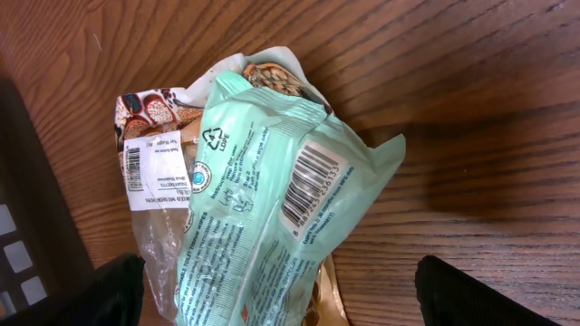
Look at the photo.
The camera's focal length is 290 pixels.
[request] To keep a tool well away from the recycling triangle, on which side of the barcode should it wait, right or left in the image? Return JSON.
[reply] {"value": "right"}
[request] Would the recycling triangle have to shift left in the image to move horizontally toward the barcode? Return JSON.
[reply] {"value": "no"}
